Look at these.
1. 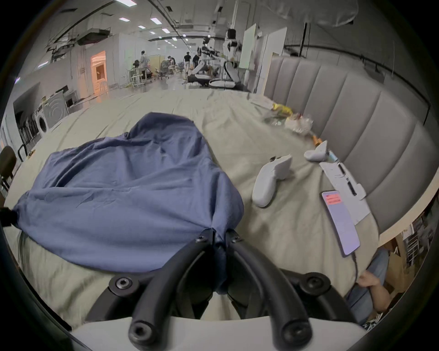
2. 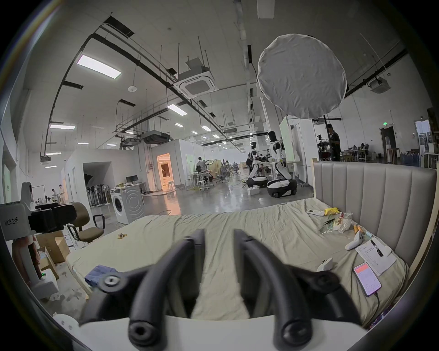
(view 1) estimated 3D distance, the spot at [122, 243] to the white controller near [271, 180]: 252 mm
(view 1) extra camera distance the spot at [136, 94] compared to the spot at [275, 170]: 441 mm
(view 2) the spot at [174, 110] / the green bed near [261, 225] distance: 5113 mm
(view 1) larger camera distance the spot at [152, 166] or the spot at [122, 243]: The spot at [152, 166]
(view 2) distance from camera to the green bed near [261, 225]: 824 mm
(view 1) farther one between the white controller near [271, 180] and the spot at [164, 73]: The spot at [164, 73]
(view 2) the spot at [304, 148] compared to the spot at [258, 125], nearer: The spot at [304, 148]
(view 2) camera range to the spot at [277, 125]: 5460 mm
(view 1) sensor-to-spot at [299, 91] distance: 499 mm
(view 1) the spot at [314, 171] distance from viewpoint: 294 mm
